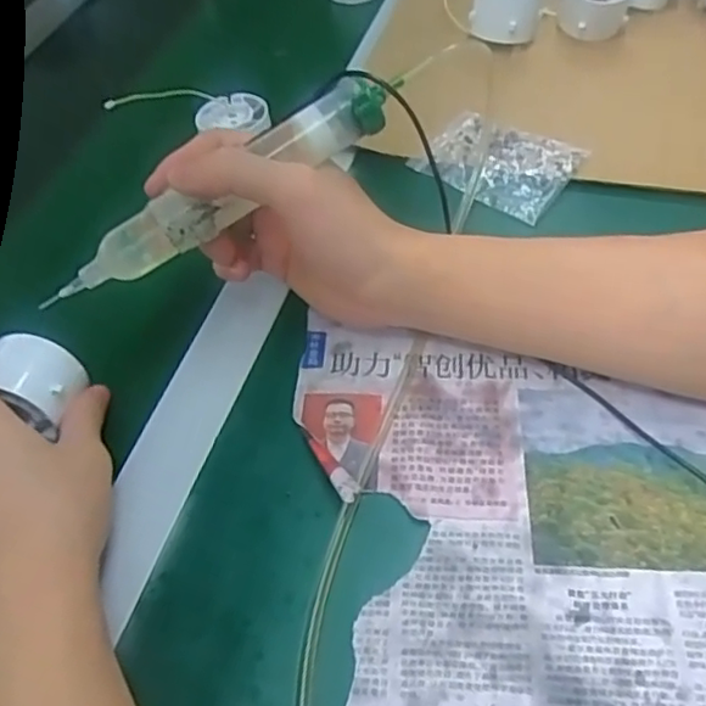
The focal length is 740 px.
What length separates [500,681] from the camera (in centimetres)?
28.6

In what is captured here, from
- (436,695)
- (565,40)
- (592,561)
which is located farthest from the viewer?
(565,40)

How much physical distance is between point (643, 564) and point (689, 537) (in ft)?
0.082

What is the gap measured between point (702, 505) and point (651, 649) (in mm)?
72

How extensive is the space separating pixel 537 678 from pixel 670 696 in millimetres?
49

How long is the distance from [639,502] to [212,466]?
0.199m

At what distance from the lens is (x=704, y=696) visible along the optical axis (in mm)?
279

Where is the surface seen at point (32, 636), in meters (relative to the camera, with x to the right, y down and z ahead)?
(-0.113, 0.099, 0.259)

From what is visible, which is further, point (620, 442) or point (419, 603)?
point (620, 442)

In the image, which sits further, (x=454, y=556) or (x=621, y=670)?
(x=454, y=556)

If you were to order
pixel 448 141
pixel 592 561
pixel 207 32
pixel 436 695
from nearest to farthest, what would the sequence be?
pixel 436 695 → pixel 592 561 → pixel 448 141 → pixel 207 32

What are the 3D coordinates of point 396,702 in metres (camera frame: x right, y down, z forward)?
(0.017, 0.134, 0.282)

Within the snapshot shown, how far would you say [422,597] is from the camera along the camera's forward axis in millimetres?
310

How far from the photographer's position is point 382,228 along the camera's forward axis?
360mm

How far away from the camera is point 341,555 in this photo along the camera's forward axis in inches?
12.76

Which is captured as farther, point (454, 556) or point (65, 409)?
point (65, 409)

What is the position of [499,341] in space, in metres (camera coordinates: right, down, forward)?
(0.074, -0.006, 0.372)

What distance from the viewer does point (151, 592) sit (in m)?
0.321

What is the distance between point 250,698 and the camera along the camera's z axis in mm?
289

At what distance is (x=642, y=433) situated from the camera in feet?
1.147

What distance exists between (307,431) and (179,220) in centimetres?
11.8

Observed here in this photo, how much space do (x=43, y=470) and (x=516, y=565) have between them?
0.210 meters

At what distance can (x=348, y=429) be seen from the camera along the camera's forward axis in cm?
36.5
